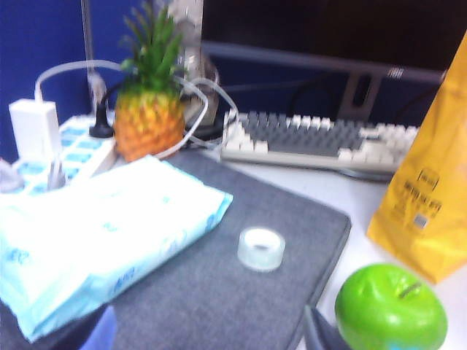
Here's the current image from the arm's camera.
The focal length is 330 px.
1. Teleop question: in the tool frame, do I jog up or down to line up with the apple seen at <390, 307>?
down
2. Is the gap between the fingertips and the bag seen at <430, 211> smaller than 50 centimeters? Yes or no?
yes
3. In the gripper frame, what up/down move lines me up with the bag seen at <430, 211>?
down by 11.4 centimeters
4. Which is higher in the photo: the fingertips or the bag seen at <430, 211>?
the bag seen at <430, 211>
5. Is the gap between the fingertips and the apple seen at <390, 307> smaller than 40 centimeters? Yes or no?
yes
